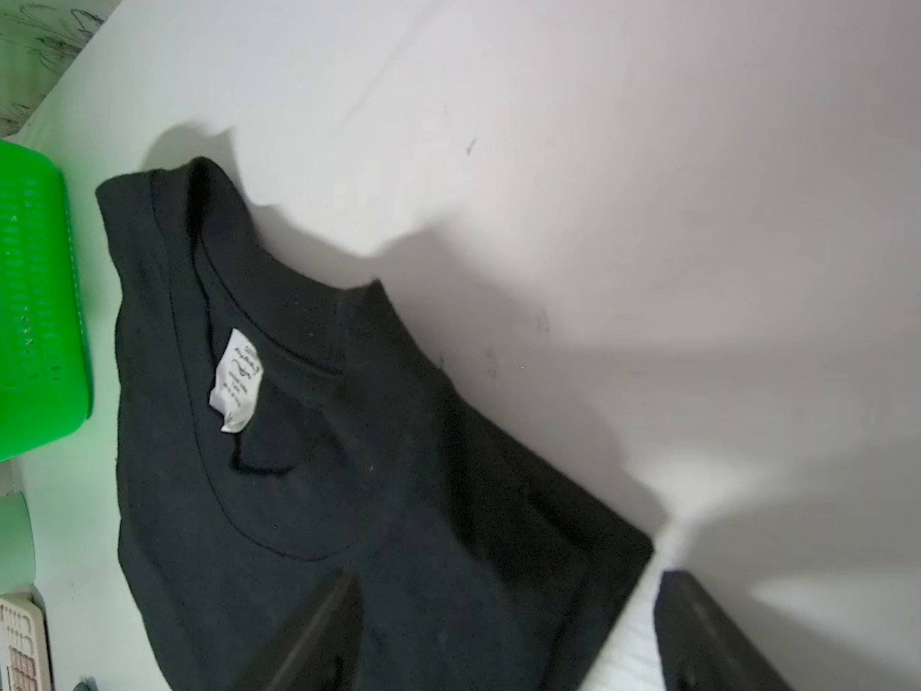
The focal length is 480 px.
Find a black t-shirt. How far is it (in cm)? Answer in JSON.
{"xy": [368, 479], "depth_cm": 13.3}
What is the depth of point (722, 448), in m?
0.086
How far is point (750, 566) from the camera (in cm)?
8.5
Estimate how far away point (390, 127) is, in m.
0.134
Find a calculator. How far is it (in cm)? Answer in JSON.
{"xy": [7, 637], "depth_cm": 56.4}
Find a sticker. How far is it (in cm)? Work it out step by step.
Location: (240, 366)
Opposite edges: (225, 431), (248, 339)
Span in pixels = √((248 - 225)² + (431 - 339)²) = 95 px
Real span ≈ 3.8 cm
Depth = focal length × real span / span in pixels = 480 × 3.8 / 95 = 19.2 cm
